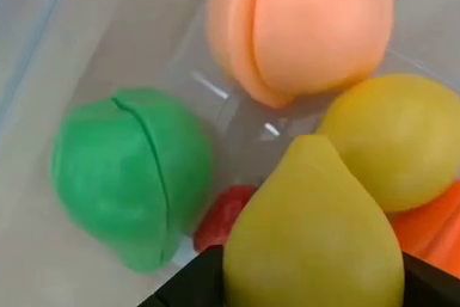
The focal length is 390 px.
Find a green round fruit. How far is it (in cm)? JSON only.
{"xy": [127, 172], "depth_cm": 10.4}
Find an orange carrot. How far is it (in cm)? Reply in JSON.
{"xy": [449, 232], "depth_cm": 10.8}
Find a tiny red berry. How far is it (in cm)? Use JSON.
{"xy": [222, 219], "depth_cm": 11.8}
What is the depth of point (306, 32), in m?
0.099
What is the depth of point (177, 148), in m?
0.109
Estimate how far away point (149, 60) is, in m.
0.148
